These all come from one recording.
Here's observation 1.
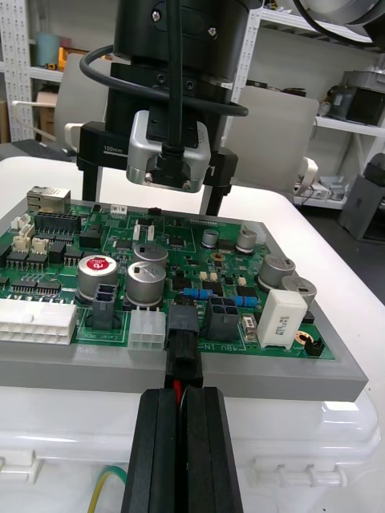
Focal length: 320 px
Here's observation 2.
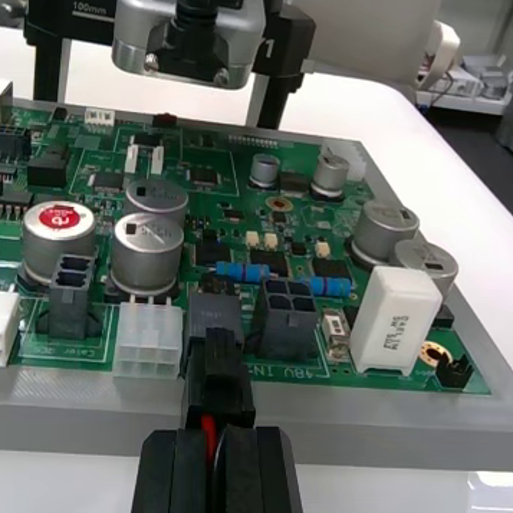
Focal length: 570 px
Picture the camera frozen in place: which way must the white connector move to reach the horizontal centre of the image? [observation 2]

right

